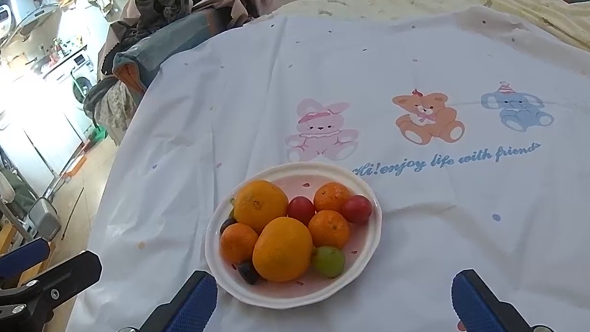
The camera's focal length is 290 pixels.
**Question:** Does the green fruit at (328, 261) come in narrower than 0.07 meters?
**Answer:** yes

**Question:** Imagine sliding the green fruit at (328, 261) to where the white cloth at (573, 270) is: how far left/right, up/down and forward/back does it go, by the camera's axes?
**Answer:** 0.250 meters to the right, 0.014 meters down and 0.055 meters back

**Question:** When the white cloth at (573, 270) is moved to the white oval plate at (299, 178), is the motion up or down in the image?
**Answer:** up

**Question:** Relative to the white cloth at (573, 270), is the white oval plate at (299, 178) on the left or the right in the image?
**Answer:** left

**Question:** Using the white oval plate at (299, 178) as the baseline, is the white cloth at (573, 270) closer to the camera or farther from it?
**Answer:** closer

